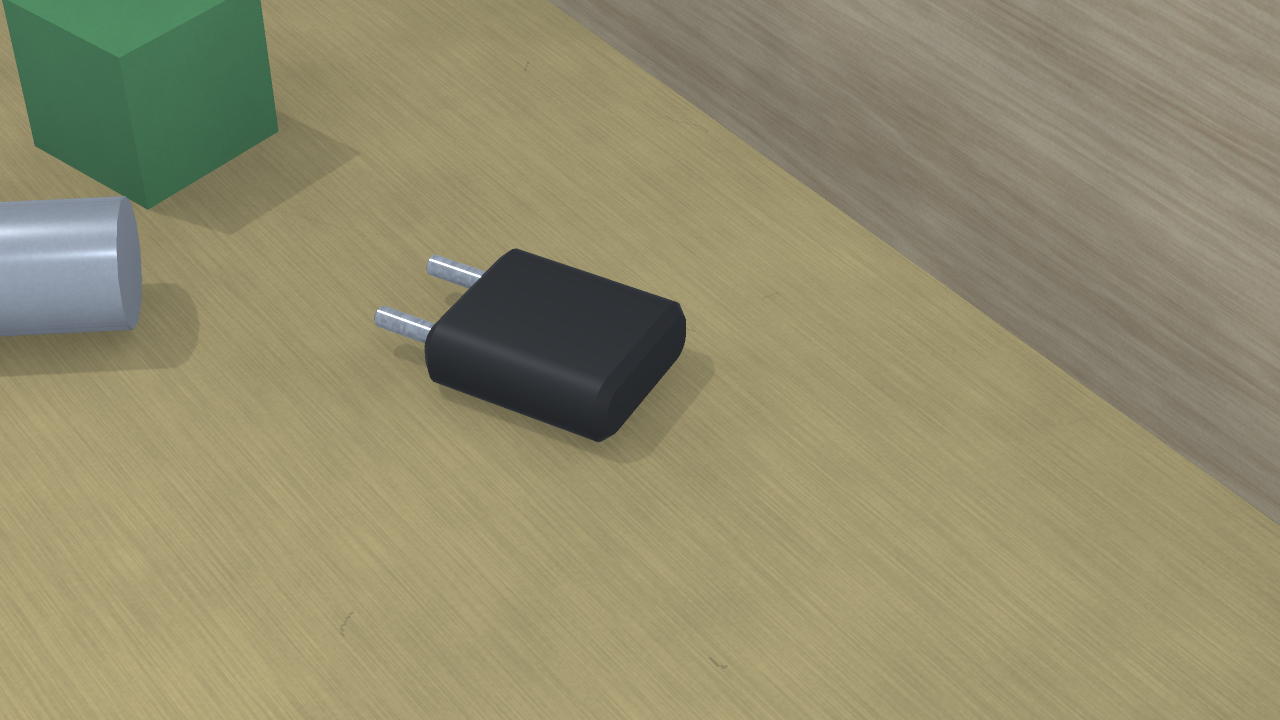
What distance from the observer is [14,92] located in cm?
51.6

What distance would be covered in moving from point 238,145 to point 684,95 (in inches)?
4.88

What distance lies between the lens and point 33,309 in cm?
43.2

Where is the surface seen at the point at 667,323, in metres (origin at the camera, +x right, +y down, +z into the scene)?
(0.005, -0.007, 0.427)

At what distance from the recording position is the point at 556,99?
511 millimetres

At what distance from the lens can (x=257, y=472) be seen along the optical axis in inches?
16.34

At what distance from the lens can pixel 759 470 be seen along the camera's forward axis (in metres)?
0.414

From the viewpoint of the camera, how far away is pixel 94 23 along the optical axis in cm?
46.5

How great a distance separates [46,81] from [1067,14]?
0.219 meters

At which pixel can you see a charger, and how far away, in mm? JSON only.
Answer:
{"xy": [547, 341], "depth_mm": 421}

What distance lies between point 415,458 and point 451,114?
0.384ft

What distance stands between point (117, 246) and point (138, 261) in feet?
0.074

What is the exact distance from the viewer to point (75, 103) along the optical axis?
47.6 centimetres

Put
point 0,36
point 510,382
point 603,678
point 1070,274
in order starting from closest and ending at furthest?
point 603,678 < point 510,382 < point 1070,274 < point 0,36

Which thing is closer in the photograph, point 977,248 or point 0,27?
point 977,248

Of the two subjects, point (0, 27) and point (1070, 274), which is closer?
point (1070, 274)

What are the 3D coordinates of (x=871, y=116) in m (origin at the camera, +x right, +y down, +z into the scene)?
(0.053, -0.055, 0.500)

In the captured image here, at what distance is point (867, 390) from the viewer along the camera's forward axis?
1.416 ft
